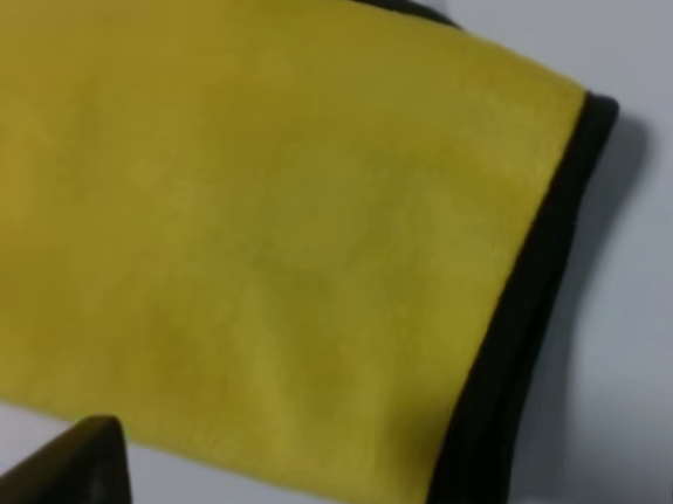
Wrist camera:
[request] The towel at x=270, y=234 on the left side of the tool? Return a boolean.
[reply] true
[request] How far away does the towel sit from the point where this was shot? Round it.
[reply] That's 20 centimetres.
